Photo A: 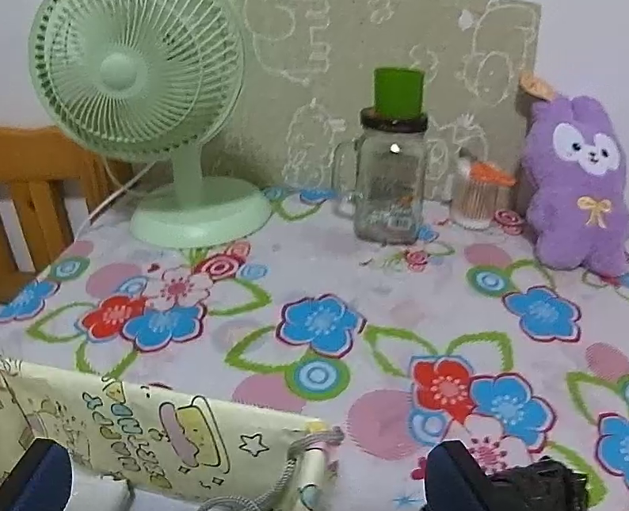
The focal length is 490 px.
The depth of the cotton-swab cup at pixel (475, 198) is 0.566m.
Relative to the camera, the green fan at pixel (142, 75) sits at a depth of 0.397m.
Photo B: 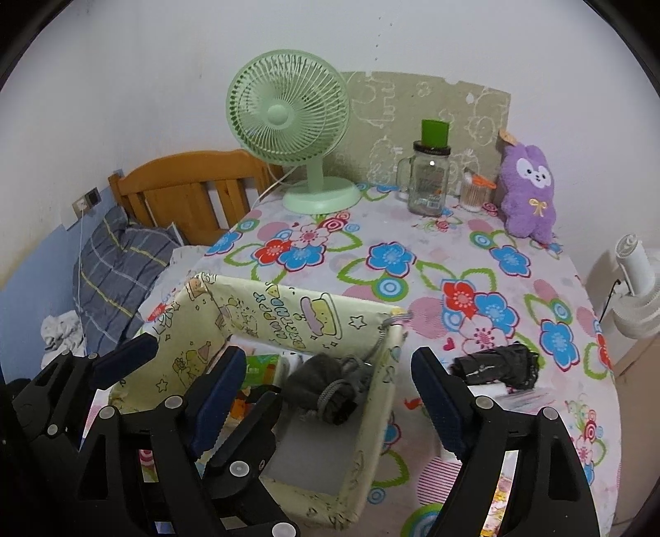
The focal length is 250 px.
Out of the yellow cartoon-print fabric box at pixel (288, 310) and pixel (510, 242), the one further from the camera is pixel (510, 242).
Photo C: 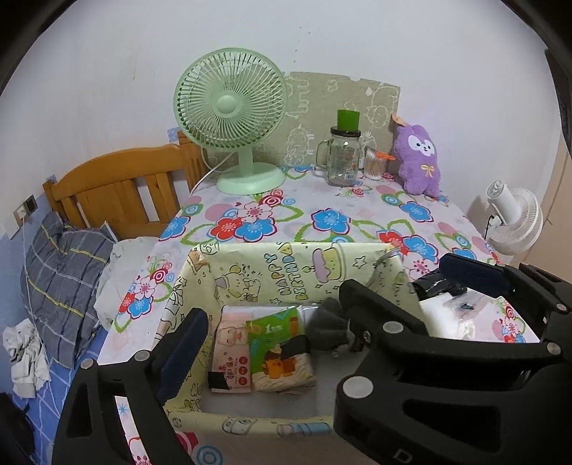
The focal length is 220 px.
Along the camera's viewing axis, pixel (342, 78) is 0.450m out.
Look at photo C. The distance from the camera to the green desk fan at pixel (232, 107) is 0.317m.
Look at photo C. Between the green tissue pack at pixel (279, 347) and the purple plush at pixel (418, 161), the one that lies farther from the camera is the purple plush.
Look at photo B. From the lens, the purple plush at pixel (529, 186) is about 0.359m away.
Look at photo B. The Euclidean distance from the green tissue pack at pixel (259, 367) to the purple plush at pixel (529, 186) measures 0.554m.
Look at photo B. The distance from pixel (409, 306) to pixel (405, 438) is 0.163m.
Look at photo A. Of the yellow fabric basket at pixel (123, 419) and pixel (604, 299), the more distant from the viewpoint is pixel (604, 299).
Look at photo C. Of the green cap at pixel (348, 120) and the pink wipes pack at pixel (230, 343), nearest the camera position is the pink wipes pack.
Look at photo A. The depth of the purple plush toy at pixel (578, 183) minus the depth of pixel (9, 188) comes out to -0.248m.
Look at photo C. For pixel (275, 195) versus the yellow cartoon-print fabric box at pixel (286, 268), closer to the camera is the yellow cartoon-print fabric box at pixel (286, 268).
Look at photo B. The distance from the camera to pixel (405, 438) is 0.194m.
